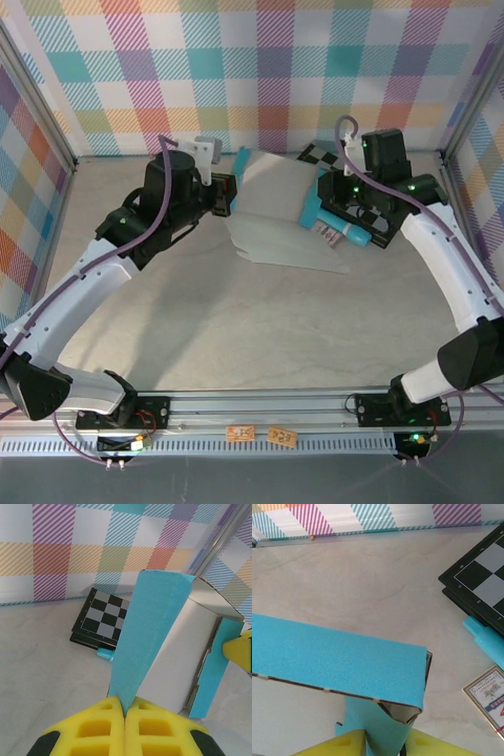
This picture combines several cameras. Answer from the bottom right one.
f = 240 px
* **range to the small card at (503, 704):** 32 cm
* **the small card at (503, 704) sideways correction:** 16 cm to the right
